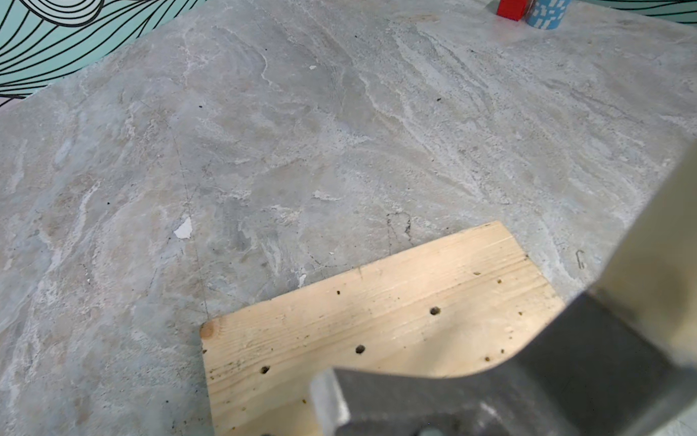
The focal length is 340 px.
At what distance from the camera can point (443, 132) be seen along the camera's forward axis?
0.353m

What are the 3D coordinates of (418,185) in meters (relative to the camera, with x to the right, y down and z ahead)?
(0.060, -0.026, 0.311)

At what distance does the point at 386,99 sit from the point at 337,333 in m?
0.270

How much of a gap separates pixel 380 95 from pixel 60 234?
33.3 centimetres

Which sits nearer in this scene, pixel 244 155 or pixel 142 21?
pixel 244 155

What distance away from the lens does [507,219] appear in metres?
0.289

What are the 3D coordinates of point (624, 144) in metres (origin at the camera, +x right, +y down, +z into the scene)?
(0.252, -0.062, 0.344)

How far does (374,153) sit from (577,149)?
0.613 ft

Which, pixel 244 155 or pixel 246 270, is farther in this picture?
pixel 244 155

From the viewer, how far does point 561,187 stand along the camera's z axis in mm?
311

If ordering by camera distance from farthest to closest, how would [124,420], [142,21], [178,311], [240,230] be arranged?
1. [142,21]
2. [240,230]
3. [178,311]
4. [124,420]

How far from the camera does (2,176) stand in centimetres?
31.4

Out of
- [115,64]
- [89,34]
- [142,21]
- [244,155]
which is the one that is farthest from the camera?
[142,21]

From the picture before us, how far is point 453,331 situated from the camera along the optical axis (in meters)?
0.190

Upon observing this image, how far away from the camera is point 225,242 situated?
27.0cm

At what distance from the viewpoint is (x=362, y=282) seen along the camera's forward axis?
0.207m

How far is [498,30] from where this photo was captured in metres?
0.468

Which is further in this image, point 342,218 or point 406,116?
point 406,116

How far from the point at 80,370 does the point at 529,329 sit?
283 millimetres

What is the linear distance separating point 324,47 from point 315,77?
63 mm

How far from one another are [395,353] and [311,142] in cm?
22.2

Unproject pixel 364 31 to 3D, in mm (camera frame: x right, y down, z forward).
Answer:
(17, -226, 472)

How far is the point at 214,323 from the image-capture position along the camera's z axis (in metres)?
0.189
